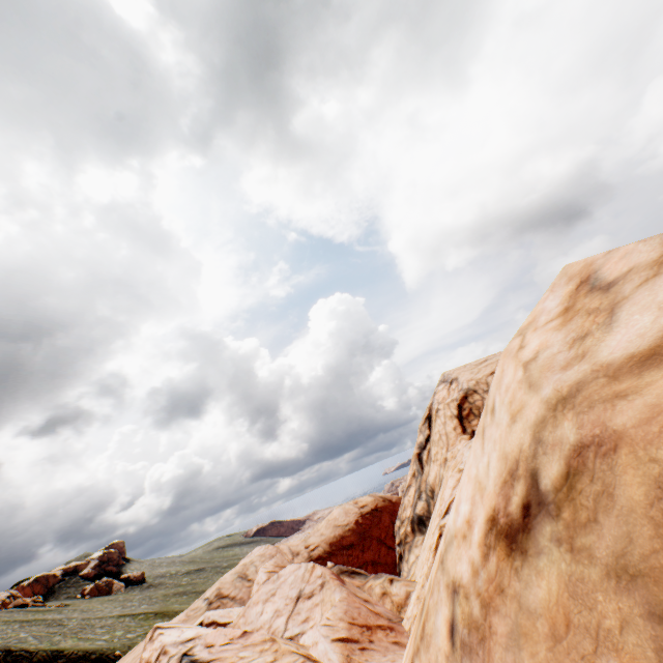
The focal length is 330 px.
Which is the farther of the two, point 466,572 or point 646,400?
point 466,572

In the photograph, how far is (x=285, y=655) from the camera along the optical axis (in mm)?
9445

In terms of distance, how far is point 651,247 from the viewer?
149 centimetres

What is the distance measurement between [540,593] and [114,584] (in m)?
111

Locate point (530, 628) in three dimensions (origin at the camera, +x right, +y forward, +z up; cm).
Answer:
(76, 126, -113)

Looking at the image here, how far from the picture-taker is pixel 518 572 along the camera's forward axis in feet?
4.52

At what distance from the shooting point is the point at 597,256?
1.91 meters

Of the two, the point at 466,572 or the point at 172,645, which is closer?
the point at 466,572

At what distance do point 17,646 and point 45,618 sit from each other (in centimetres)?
3825

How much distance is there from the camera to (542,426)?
145 cm

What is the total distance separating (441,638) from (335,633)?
11614mm

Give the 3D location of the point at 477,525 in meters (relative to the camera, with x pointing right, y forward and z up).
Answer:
(0.84, 1.92, -1.12)

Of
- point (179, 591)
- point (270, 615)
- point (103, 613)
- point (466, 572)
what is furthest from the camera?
point (179, 591)

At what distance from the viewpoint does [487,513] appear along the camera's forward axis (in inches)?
71.4

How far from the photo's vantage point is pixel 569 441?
1.23m

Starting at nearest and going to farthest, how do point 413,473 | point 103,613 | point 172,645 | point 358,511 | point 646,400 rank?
point 646,400
point 172,645
point 413,473
point 358,511
point 103,613

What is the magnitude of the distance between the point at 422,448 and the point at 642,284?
850 inches

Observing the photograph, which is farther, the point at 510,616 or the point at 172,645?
the point at 172,645

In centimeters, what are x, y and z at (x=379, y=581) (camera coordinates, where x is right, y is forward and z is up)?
(235, 1617, -1220)

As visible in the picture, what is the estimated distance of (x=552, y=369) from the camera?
1505mm

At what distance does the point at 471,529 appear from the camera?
1.98 m

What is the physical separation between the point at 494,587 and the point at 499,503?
1.18 feet

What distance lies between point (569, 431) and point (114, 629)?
243ft
